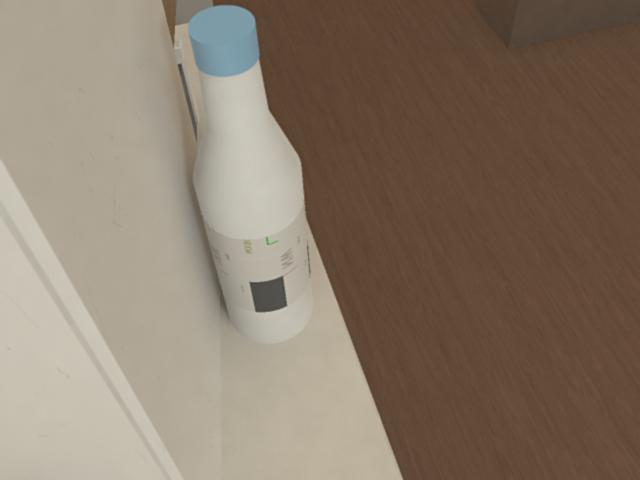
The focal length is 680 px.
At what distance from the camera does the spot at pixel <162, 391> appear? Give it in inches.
10.7
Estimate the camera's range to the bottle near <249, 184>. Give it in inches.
13.7
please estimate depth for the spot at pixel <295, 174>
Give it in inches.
14.4
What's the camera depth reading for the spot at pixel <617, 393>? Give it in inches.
48.2
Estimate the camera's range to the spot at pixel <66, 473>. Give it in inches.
10.6
